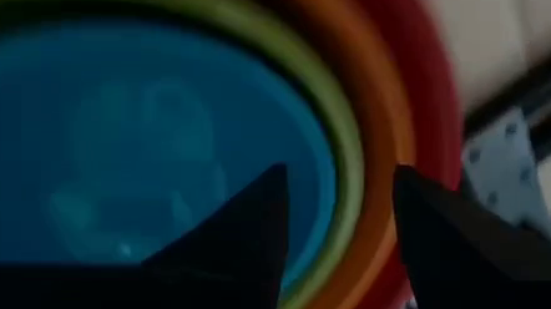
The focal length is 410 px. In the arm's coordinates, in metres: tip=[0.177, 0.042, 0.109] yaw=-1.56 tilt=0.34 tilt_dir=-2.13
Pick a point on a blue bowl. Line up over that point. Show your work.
Blue bowl: at (89, 156)
Where the gripper would land: (257, 29)
Offset right in the image ≈ -0.079 m
Offset up in the image ≈ -0.027 m
Image right, in the arm's axes = (cos(yaw), sin(yaw)) = (cos(-1.56), sin(-1.56)) = (0.011, -1.000)
Image up, in the arm's axes = (-sin(yaw), cos(yaw)) = (1.000, 0.011)
Move = offset right * image right + offset up * image up = -0.079 * (0.011, -1.000) + (-0.027) * (1.000, 0.011) = (-0.028, 0.079) m
New position = tip + move = (0.177, 0.042) + (-0.028, 0.079) = (0.149, 0.121) m
Distance to move = sqrt((-0.028)^2 + 0.079^2) = 0.084 m
Lined up already (within 0.02 m)? 0.084 >= 0.02, so no
